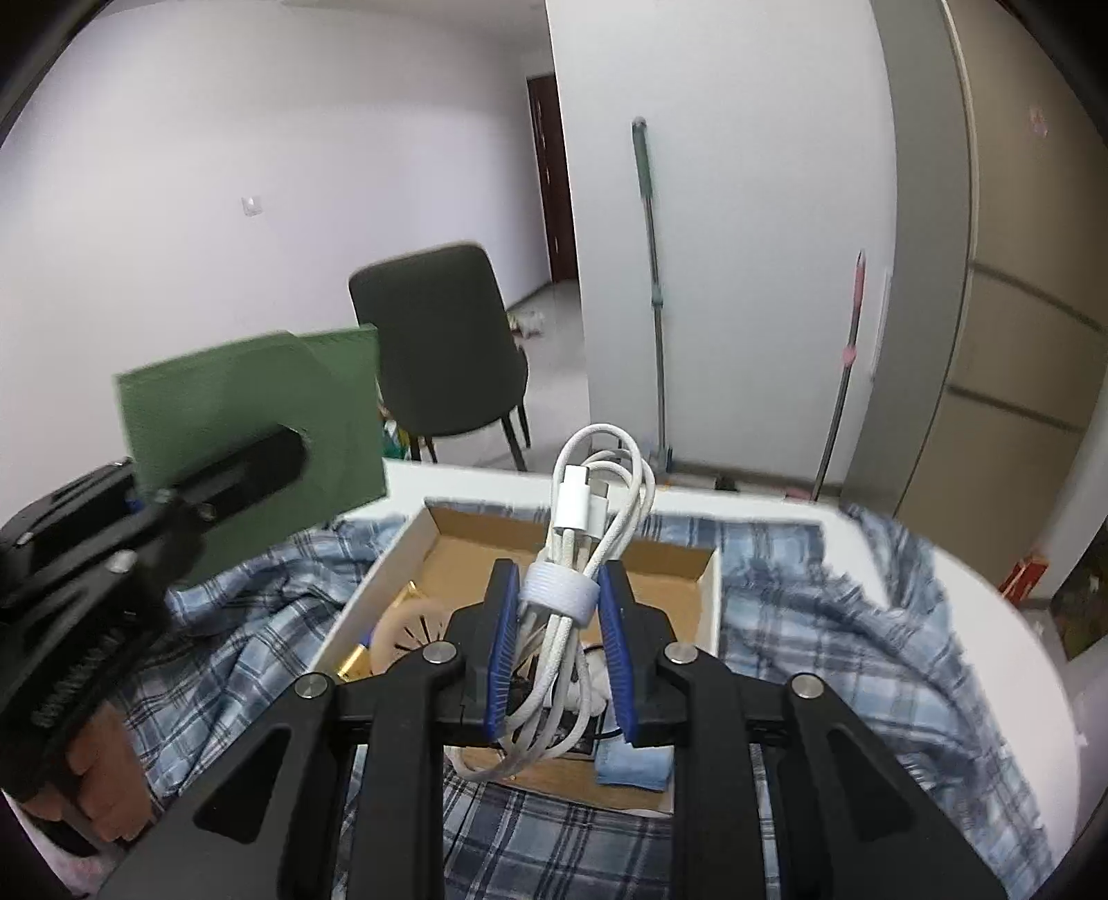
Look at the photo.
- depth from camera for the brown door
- ~298.1 cm.
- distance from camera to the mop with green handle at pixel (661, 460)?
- ~149.4 cm.
